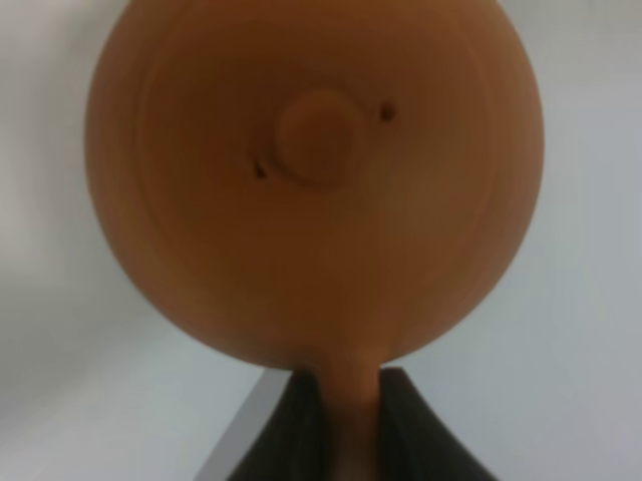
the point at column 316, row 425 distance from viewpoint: 0.099 m
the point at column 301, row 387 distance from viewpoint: 0.106 m
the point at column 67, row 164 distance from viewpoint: 0.174 m
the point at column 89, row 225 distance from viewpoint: 0.193 m
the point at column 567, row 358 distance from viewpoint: 0.362 m
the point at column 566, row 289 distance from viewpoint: 0.363 m
